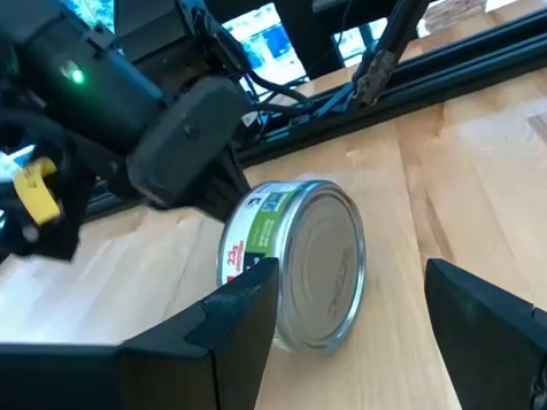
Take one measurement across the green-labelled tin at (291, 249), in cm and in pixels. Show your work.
Real size ≈ 7.4 cm
Edge pixels: (291, 180), (291, 349)
Size in pixels = 349 − 180 = 169 px
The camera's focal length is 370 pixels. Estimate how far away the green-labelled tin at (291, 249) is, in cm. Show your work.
Distance = focal length × real size / size in pixels = 370 × 7.4 / 169 = 16.2 cm
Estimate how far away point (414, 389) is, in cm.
16.4
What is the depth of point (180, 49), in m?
0.315
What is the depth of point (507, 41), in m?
0.334
